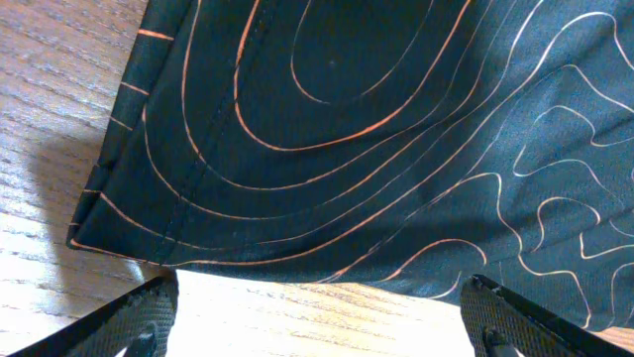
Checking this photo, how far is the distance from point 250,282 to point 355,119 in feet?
0.208

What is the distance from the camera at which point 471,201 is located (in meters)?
0.129

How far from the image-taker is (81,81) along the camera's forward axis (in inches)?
3.01

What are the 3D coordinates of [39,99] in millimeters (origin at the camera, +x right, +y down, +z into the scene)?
(-66, -18, 75)

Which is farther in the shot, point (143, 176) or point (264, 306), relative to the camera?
point (264, 306)

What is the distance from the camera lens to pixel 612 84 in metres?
0.138

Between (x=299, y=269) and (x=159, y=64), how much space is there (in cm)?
7.2

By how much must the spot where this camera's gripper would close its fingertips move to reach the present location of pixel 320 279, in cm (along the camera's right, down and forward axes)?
(0.1, 0.0, 1.3)

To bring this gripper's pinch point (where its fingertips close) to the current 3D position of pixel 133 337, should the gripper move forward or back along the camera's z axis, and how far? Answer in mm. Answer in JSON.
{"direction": "back", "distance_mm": 20}

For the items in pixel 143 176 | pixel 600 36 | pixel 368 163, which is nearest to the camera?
pixel 143 176

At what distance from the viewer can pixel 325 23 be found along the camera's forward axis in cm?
9.2

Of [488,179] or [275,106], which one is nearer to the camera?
[275,106]

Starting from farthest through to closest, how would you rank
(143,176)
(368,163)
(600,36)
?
(600,36) > (368,163) > (143,176)

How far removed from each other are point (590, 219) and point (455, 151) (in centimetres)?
9.6

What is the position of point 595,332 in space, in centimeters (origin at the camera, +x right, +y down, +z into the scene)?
(16.7, 9.3, 19.3)

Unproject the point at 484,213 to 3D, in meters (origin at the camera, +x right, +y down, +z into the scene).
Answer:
(0.068, 0.015, 0.132)

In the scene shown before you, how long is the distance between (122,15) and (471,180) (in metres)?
0.125

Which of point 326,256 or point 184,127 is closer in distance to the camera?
point 184,127

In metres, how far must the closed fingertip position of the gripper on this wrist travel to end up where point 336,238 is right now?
0.021

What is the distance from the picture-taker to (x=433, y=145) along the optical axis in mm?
116

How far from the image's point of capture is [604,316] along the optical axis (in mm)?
185

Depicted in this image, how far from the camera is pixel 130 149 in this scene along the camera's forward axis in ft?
0.269

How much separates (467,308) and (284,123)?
76 millimetres

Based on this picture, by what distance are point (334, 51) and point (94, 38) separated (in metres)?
0.061

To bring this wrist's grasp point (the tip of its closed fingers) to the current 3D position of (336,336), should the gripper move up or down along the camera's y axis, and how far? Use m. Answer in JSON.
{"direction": "down", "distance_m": 0.028}

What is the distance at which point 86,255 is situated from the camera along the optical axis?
87mm

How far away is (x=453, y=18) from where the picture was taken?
10.5cm
